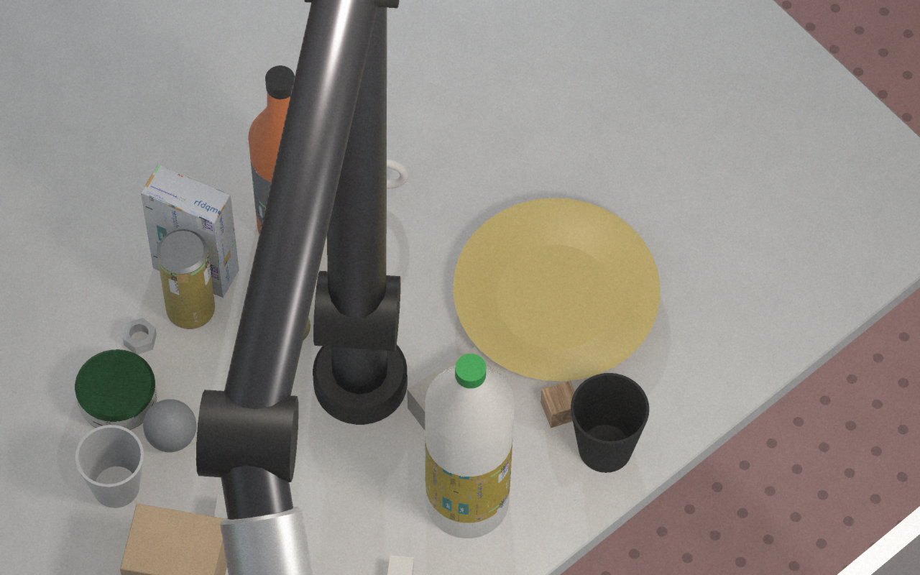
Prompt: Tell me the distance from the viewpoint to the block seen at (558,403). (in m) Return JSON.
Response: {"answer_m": 3.30}

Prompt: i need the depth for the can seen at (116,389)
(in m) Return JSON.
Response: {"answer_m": 3.30}

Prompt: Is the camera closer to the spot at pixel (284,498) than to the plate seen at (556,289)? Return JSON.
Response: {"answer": true}

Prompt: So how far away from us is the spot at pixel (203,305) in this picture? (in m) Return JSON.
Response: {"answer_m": 3.33}

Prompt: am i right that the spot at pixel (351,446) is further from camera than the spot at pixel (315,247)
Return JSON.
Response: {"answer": true}

